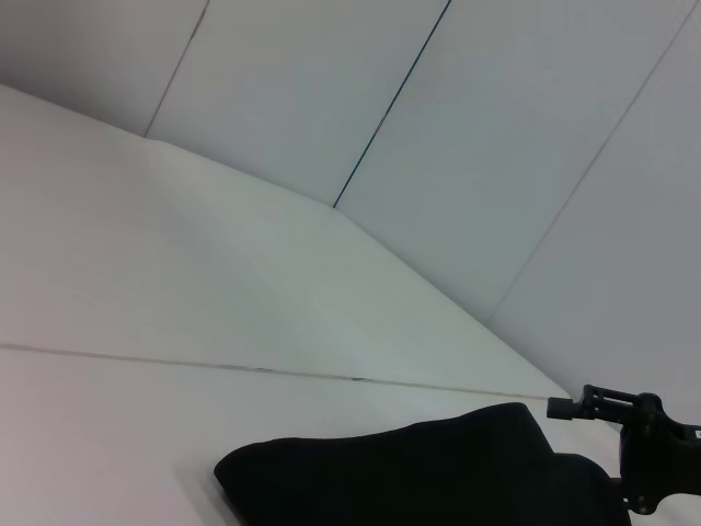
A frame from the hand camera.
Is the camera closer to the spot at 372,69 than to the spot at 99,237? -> Nope
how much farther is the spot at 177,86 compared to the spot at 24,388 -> About 621 millimetres
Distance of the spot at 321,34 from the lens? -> About 1018 millimetres
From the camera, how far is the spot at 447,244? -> About 1071 millimetres
